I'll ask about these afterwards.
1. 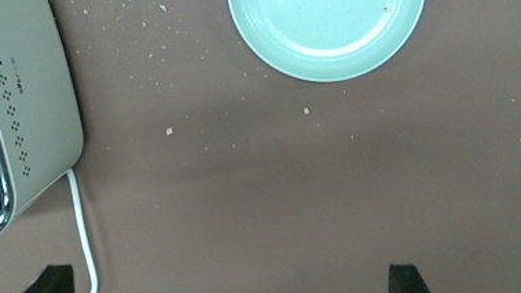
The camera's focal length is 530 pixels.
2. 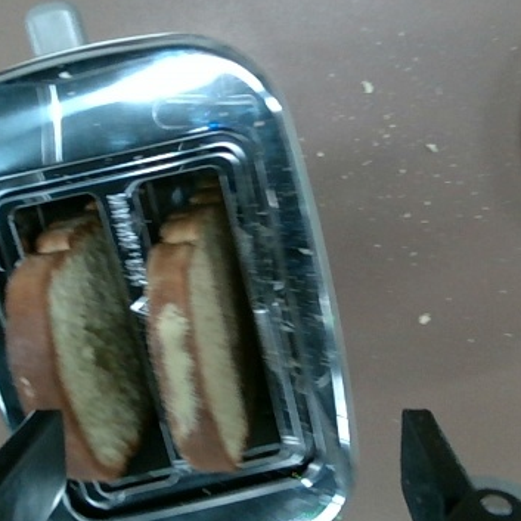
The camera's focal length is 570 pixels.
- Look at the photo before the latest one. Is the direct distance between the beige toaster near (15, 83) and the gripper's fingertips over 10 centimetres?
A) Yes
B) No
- A) Yes
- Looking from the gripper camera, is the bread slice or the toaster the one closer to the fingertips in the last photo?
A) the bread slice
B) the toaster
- A) the bread slice
